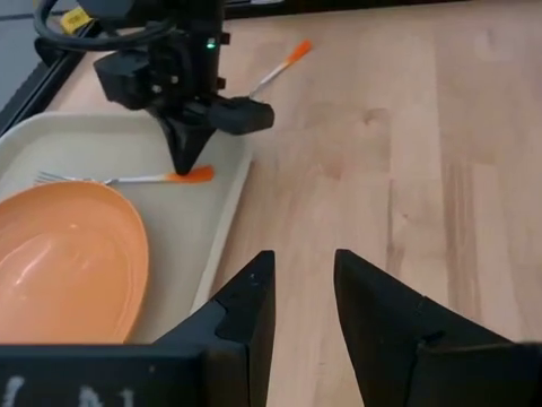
> According to the camera on the gripper, do we move up or down to point at the plate located at x=33, y=278?
down
> Distance, please: fingertips to the fork located at x=201, y=174. In cm, please. Just the number.
30.7
> In which direction and by how much should the end effector translate sideways to align with the plate located at x=33, y=278 in cm? Just the number. Count right as positive.
-25.2
> how far forward must the claw go to be level with the plate located at x=33, y=278
In cm, please. Just the number.
22.4
